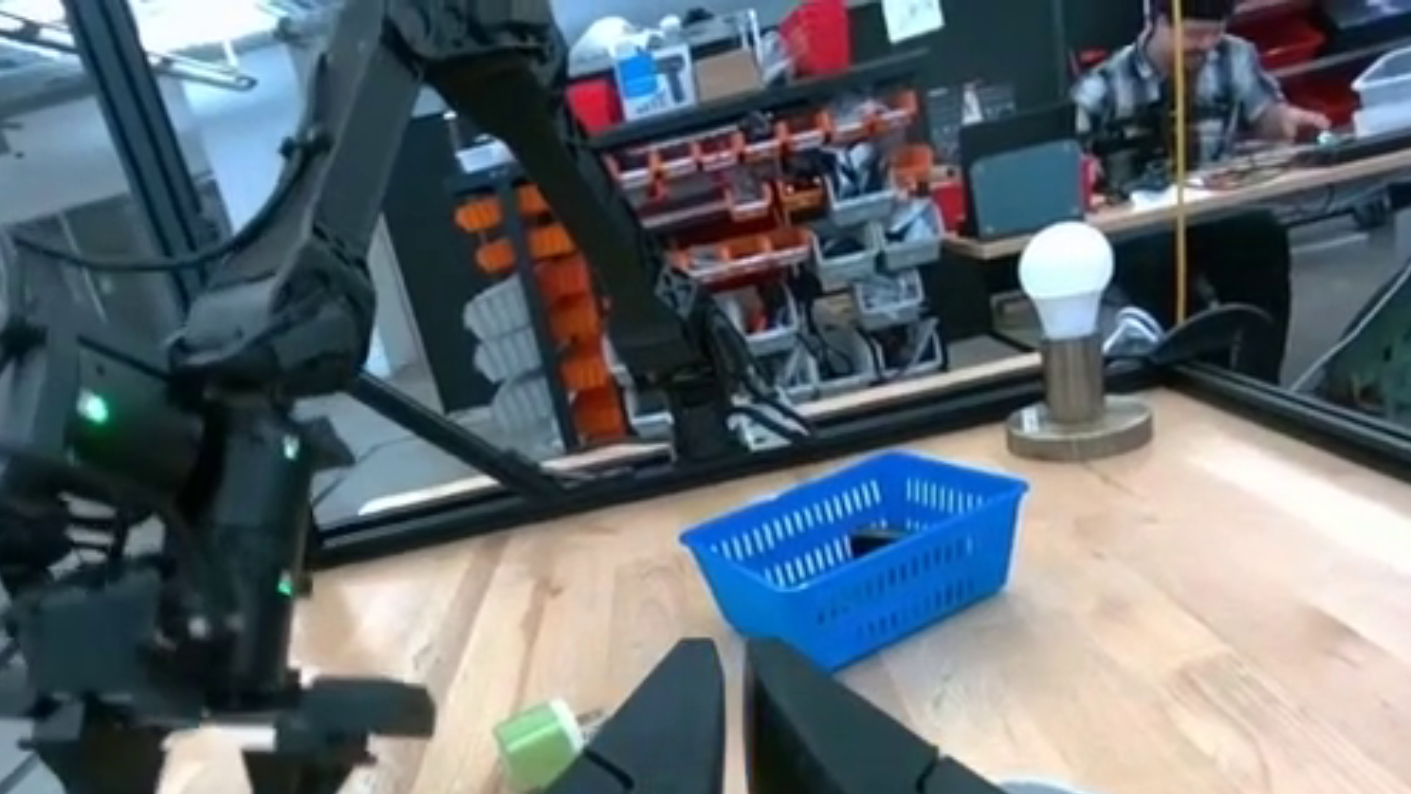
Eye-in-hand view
Input: Distance of the blue basket located at x=837, y=601 from the lens, in cm? Round it.
Output: It's 43cm away.
Input: Judging by the image, how wide do you think the blue basket located at x=837, y=601 is, in cm? Round it.
Output: Maybe 16cm.
